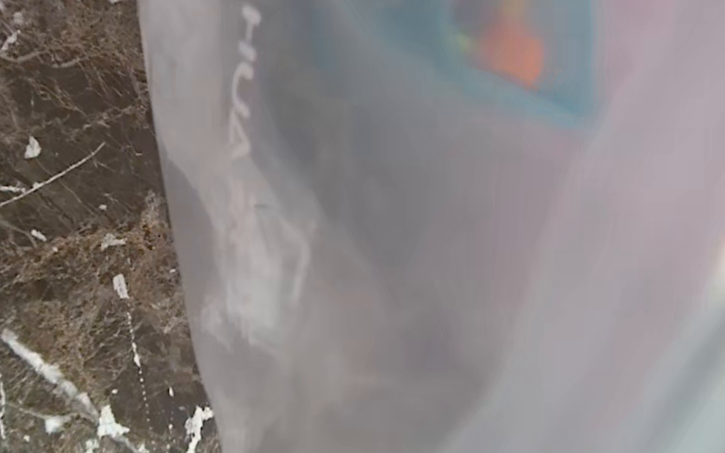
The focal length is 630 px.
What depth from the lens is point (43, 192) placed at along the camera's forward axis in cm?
24.1

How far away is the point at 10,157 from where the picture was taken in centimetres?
23.0

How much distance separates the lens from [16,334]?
8.93 inches

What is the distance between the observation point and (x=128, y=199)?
0.279 m

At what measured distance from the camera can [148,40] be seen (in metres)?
0.296

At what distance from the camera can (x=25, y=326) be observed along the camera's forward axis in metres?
0.231

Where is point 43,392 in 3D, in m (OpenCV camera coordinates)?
(-0.128, 0.062, 0.235)

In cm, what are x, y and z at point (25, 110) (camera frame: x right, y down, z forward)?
(-13.6, -4.3, 23.7)

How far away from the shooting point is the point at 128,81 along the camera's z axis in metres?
0.283

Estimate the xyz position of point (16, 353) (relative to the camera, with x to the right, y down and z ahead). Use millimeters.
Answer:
(-135, 46, 226)

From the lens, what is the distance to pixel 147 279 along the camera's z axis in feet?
0.935

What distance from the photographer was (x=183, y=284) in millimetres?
315
